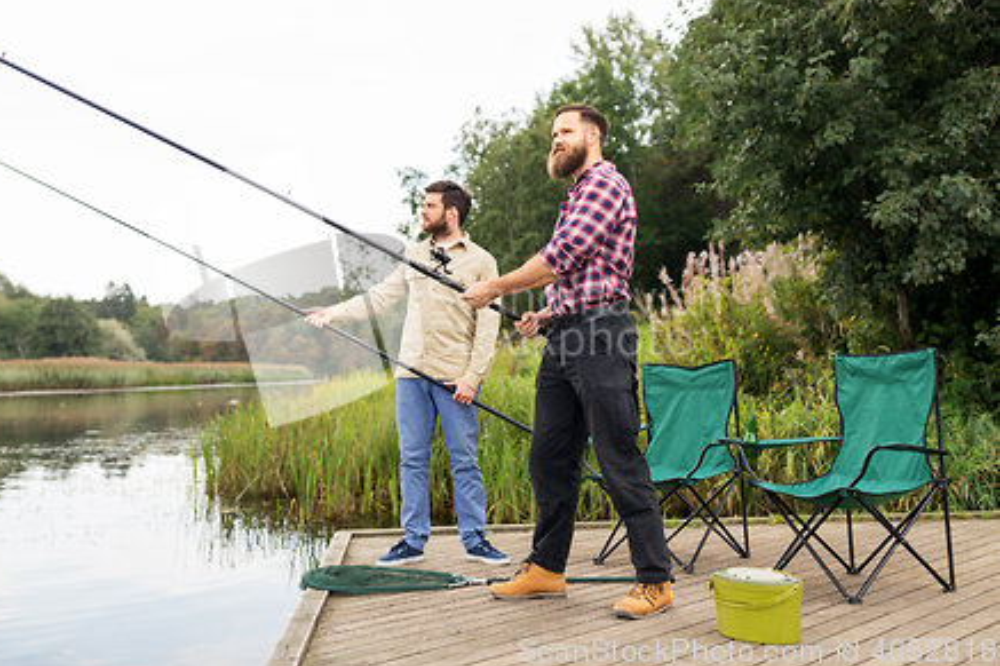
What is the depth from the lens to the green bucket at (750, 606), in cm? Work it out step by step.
Opposite edges: (709, 592), (803, 592)
Real span across the line of sight ≈ 27.9 cm
Span in pixels = 803 − 709 = 94 px
Focal length ≈ 840 px
Distance = focal length × real span ÷ span in pixels = 840 × 27.9 ÷ 94 = 249.3 cm
